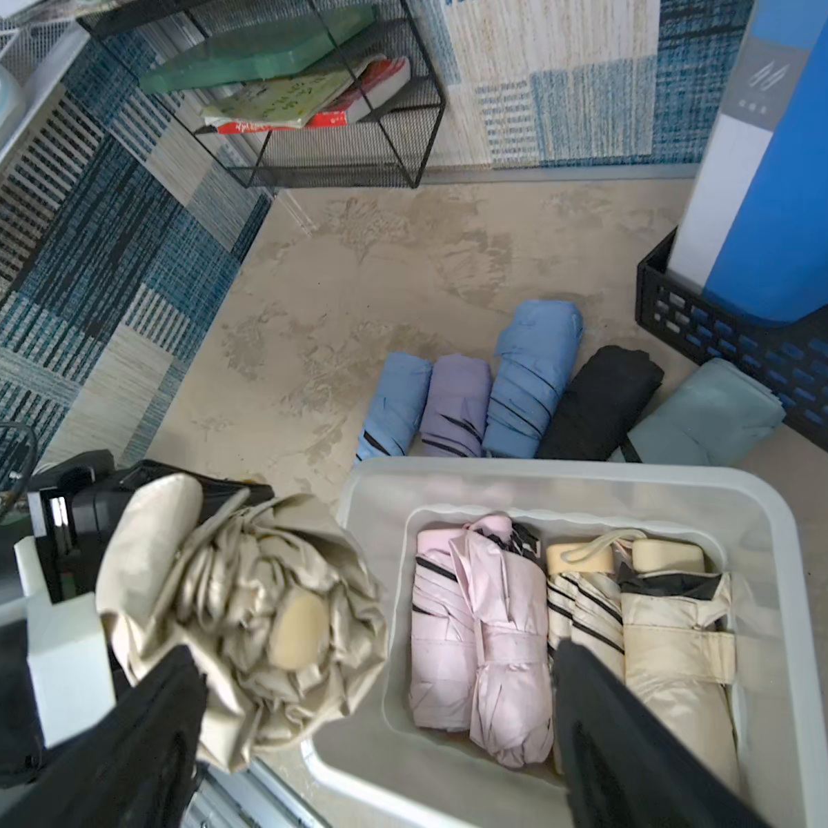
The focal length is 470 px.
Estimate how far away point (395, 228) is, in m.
0.69
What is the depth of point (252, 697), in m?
0.15
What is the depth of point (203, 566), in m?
0.14
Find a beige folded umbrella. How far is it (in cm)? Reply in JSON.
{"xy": [252, 615], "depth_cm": 14.7}
